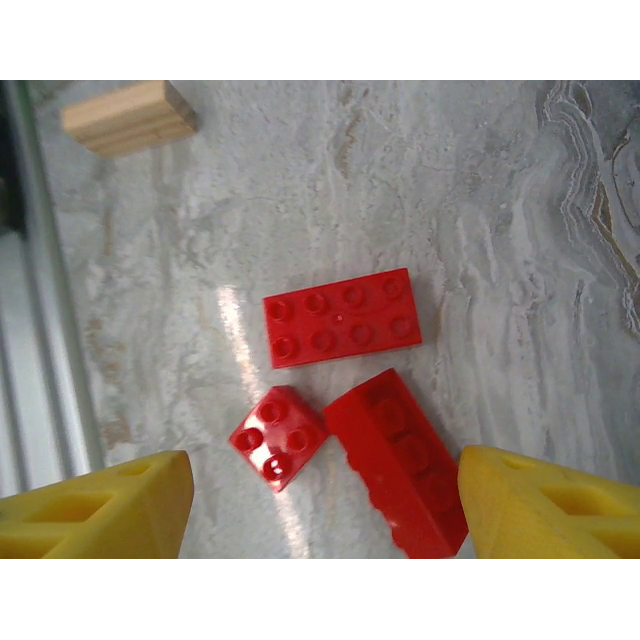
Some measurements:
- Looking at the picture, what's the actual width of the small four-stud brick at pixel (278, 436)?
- 3.1 centimetres
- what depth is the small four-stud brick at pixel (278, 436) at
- 16.3 centimetres
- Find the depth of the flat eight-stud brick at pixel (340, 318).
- 16.2 centimetres
